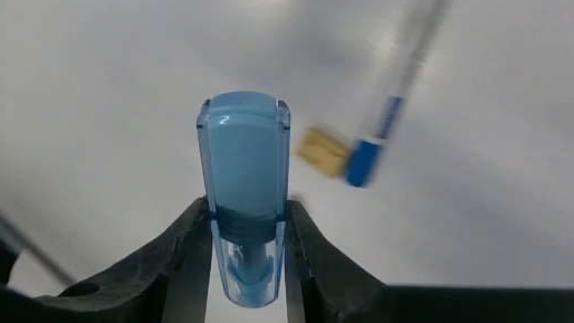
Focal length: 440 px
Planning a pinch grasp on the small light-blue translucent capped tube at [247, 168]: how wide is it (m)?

0.024 m

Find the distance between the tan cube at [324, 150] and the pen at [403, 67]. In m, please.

0.073 m

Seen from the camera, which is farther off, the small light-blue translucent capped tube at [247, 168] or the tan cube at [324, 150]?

the tan cube

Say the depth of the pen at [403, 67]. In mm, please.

276 mm

